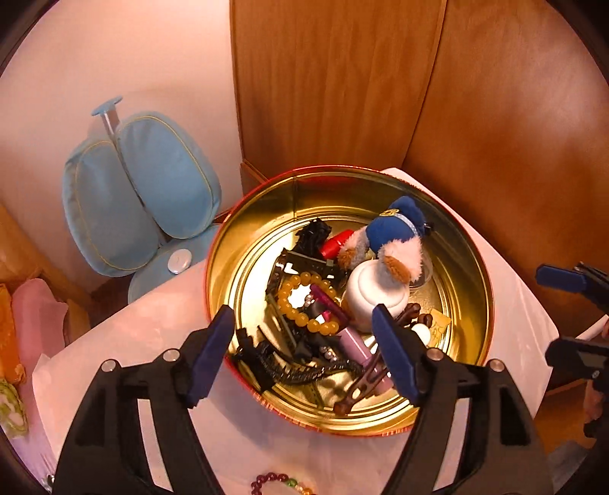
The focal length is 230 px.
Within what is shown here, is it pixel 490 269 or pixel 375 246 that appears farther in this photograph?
pixel 490 269

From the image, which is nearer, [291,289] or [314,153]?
[291,289]

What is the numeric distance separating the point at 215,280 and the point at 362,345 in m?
0.143

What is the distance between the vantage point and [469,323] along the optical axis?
0.187 metres

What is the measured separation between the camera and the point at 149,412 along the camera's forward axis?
0.520 feet

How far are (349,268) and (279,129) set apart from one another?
2.052ft

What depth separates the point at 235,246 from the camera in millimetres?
229

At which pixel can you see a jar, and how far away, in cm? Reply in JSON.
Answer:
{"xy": [375, 295], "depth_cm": 18.5}

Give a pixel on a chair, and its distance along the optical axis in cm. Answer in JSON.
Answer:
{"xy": [140, 190], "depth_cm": 47.5}

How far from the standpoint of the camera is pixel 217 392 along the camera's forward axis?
0.605ft

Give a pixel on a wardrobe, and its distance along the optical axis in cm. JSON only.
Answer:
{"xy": [342, 76], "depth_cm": 38.6}

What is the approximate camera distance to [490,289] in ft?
0.544

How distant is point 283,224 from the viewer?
0.287m

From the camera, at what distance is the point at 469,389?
0.057 m

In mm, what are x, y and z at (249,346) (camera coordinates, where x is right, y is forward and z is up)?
(-45, 180, -80)

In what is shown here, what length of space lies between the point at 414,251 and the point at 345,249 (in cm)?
6.7

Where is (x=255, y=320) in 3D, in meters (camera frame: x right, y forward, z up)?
(-0.048, 0.225, -0.070)

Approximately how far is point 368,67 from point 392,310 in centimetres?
42.6

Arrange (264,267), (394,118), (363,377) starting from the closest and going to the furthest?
(363,377), (264,267), (394,118)

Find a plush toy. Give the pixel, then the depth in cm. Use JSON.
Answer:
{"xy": [396, 236], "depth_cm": 20.4}

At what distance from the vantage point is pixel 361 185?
271 mm

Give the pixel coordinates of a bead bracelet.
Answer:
(304, 300)
